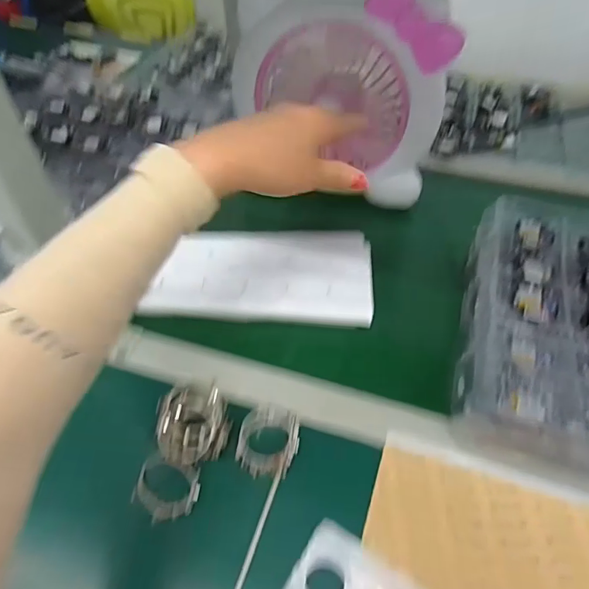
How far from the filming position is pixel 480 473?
38.0 cm

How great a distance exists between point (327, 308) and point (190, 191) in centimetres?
27.3

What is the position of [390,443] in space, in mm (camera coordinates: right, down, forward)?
(84, 130, 404)

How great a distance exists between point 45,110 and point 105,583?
66.9 centimetres

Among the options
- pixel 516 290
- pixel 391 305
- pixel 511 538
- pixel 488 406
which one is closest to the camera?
pixel 511 538

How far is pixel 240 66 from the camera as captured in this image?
1.892ft

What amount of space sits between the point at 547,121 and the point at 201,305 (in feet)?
2.186

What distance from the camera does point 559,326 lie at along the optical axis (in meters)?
0.442

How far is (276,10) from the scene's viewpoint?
53.3 centimetres

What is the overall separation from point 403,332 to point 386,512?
368 mm

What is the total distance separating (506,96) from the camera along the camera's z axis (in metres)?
0.850

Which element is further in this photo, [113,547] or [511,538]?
[113,547]

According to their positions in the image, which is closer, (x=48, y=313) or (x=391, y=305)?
(x=48, y=313)

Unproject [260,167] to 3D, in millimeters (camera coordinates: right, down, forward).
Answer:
(-22, -80, 293)

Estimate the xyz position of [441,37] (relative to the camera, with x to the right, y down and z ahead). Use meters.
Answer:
(0.159, -0.279, 0.502)

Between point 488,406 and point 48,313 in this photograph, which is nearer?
point 48,313

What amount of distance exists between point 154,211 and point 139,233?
14mm

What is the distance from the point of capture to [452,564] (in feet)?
1.128

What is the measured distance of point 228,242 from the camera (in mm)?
556

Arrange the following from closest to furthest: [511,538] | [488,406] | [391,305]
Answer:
[511,538]
[488,406]
[391,305]

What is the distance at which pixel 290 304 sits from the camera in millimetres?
501

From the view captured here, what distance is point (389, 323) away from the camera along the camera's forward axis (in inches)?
27.90

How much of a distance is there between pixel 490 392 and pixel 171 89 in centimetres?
70.8
